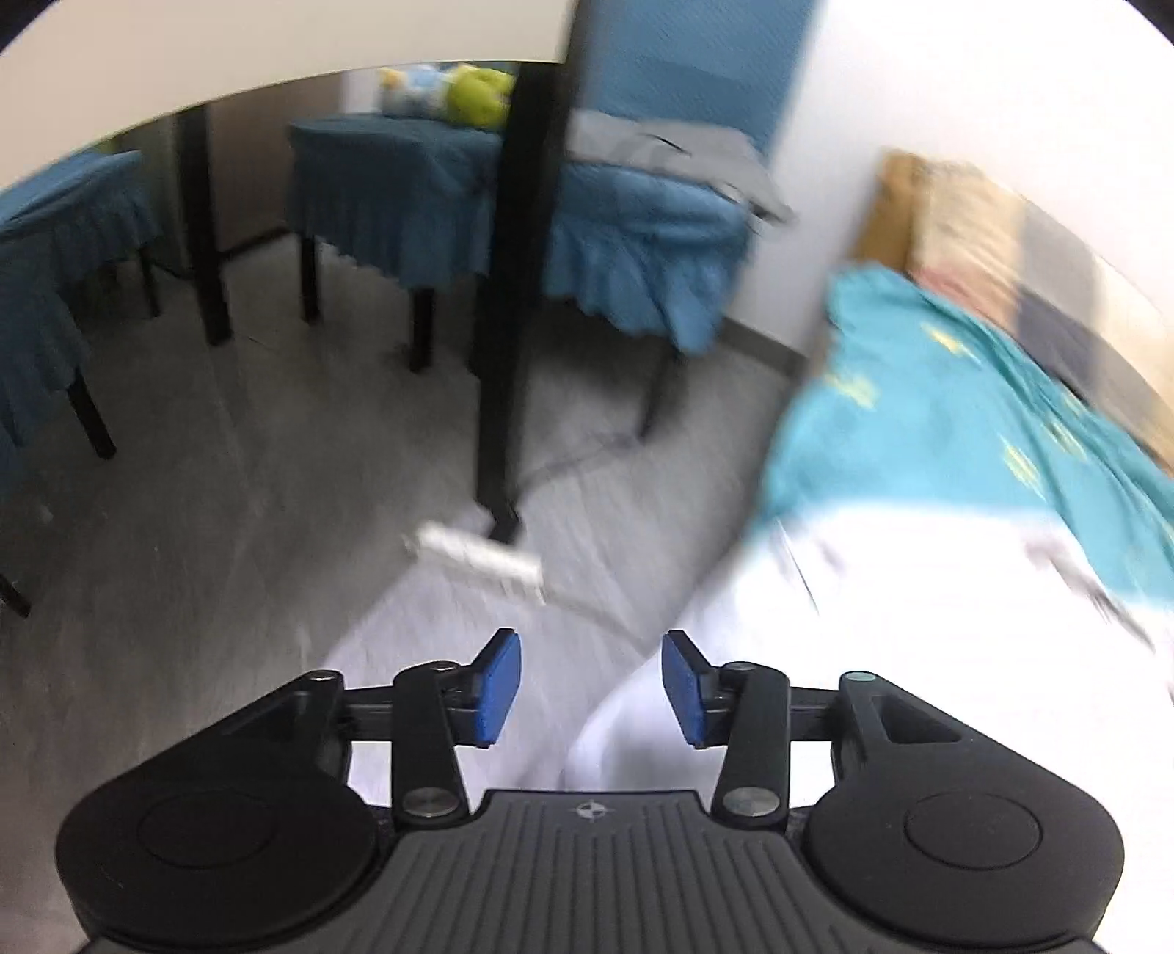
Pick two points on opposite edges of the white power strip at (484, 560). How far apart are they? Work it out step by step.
Real size: about 16.7 cm
Edge pixels: (415, 537), (543, 581)
Size in the image = sqrt((543 - 415)^2 + (581 - 537)^2) = 135 px
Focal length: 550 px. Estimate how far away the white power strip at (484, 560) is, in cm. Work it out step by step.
Depth = focal length * real size / size in the image = 550 * 16.7 / 135 = 68.0 cm
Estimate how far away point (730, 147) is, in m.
0.739
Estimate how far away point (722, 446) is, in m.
0.941
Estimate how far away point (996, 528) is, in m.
0.278
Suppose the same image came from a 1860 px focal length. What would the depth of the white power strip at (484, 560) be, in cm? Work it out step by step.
Depth = focal length * real size / size in the image = 1860 * 16.7 / 135 = 230.1 cm
